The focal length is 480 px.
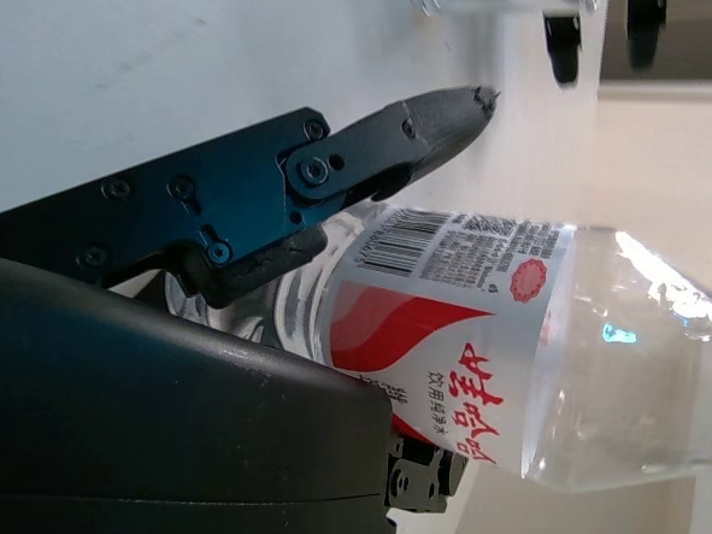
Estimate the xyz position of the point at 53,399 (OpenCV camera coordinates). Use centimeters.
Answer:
(-3.1, 1.4, 4.9)

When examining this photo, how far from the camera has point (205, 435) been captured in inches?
2.32

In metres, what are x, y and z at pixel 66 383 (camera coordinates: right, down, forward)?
(-0.030, 0.012, 0.049)

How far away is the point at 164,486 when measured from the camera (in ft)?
0.183

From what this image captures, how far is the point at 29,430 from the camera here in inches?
1.86

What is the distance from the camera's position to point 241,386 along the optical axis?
0.062 metres

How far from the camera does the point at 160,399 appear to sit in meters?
0.055

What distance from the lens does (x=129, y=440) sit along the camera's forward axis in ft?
0.174

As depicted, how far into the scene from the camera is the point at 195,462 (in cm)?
5.8

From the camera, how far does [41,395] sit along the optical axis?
4.8 cm

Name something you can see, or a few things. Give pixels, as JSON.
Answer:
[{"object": "label", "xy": [447, 341]}]
